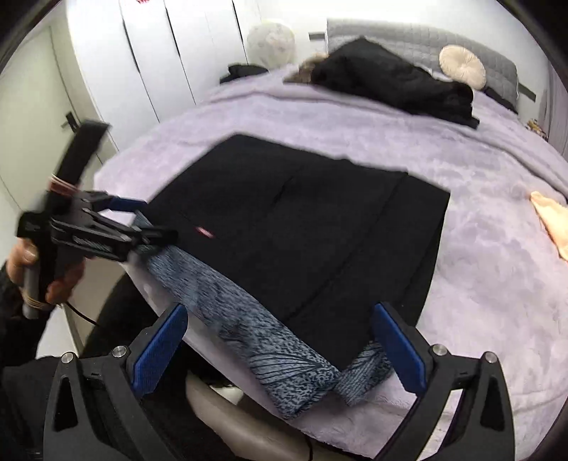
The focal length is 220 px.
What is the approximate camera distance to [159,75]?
1.015m

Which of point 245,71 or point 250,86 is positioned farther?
point 245,71

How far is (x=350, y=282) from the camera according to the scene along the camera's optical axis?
130 millimetres

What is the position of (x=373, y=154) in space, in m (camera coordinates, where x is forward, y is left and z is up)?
(0.296, -0.150, 0.138)

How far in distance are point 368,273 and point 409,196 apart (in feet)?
0.267

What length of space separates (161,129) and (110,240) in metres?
0.578

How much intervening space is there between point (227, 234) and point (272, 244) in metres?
0.042

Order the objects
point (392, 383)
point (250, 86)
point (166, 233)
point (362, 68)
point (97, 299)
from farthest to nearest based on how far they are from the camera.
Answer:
point (97, 299) → point (250, 86) → point (362, 68) → point (166, 233) → point (392, 383)

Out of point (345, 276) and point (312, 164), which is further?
point (312, 164)

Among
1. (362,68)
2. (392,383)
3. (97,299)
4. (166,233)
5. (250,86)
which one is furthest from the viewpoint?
(97,299)

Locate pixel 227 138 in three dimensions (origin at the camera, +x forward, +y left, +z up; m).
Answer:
(0.274, 0.070, 0.145)

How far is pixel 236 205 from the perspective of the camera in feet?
0.642

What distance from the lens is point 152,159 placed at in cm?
40.7

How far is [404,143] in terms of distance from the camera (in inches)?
12.31

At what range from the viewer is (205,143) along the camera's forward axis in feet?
1.300

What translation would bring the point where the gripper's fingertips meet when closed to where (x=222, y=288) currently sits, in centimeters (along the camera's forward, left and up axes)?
(1.5, 3.9, 0.5)

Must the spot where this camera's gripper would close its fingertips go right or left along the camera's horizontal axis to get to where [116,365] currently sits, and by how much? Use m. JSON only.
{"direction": "left", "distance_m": 0.058}

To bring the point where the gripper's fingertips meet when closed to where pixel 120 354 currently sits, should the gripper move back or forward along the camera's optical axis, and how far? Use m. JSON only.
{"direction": "back", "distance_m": 0.071}

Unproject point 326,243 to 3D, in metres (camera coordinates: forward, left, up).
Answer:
(0.150, -0.035, -0.001)

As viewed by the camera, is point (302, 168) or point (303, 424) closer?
point (303, 424)

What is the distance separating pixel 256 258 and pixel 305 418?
12.6 centimetres

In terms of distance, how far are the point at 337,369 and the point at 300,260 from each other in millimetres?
75

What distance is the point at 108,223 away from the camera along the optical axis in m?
0.130

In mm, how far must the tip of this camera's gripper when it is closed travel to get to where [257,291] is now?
18

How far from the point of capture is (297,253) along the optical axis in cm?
15.1

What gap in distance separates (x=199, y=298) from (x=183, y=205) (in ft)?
0.364

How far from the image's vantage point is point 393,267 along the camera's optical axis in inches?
5.10
